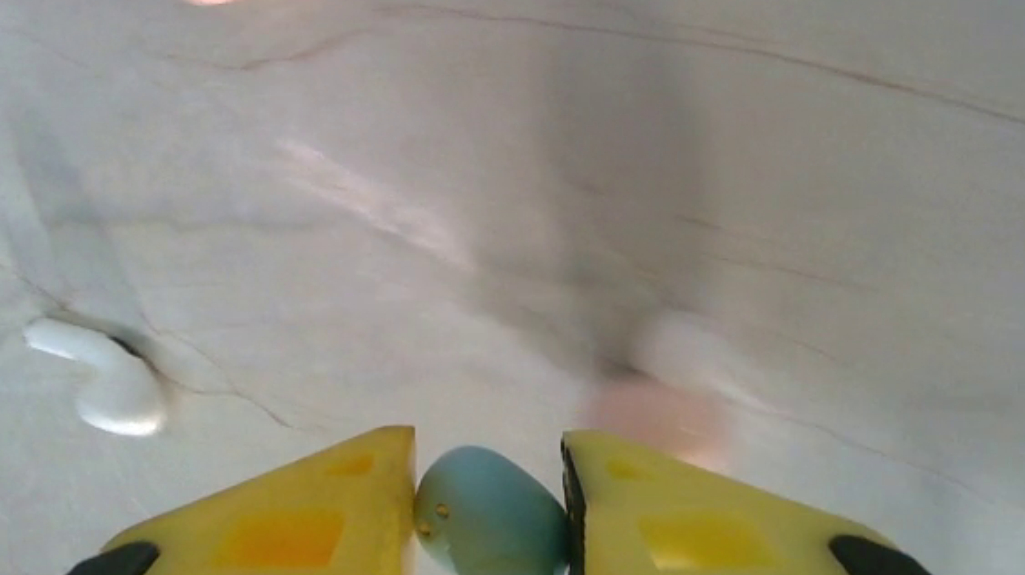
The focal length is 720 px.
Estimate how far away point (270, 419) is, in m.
0.137
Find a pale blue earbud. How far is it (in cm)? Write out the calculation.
Pixel: (488, 514)
Edges: (454, 571), (532, 478)
Size in the image = sqrt((532 - 454)**2 + (571 - 478)**2) = 121 px
Actual size ~ 1.3 cm
Depth = focal length * actual size / size in the image = 720 * 1.3 / 121 = 7.7 cm
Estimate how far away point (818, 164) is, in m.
0.095
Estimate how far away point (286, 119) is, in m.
0.115
